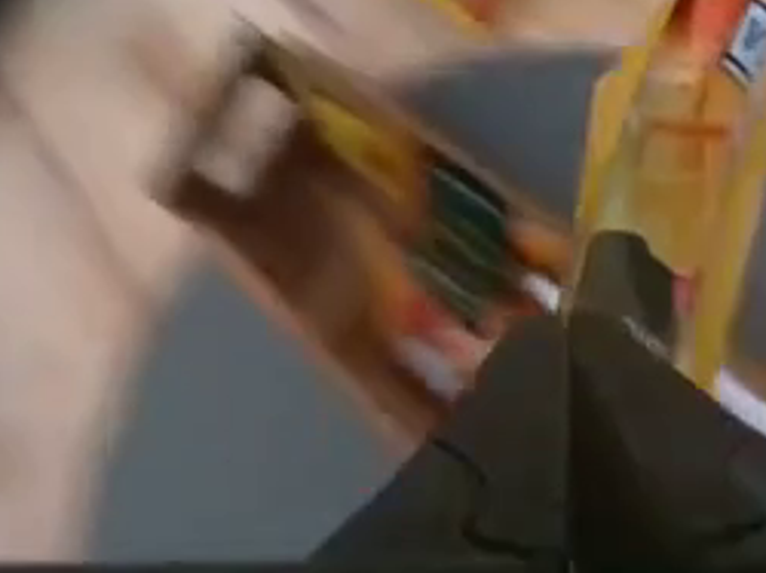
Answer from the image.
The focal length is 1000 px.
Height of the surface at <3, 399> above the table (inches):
0.0
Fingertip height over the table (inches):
7.2
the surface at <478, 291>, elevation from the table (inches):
2.4
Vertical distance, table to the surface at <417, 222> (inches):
2.4
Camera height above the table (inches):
11.0
